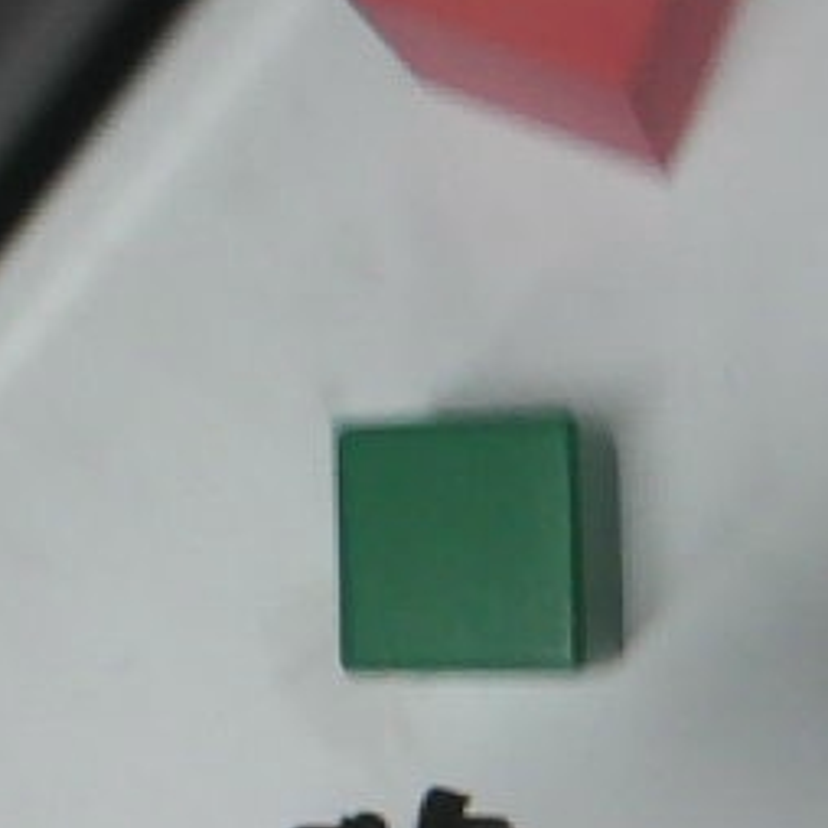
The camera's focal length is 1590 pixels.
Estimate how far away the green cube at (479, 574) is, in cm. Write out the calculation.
Real span ≈ 4.9 cm
Endpoints: (476, 416), (482, 671)
Span in pixels = √((482 - 476)² + (671 - 416)²) = 255 px
Depth = focal length × real span / span in pixels = 1590 × 4.9 / 255 = 30.6 cm
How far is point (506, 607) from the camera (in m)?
0.30
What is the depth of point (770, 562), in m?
0.33
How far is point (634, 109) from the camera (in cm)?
29.8
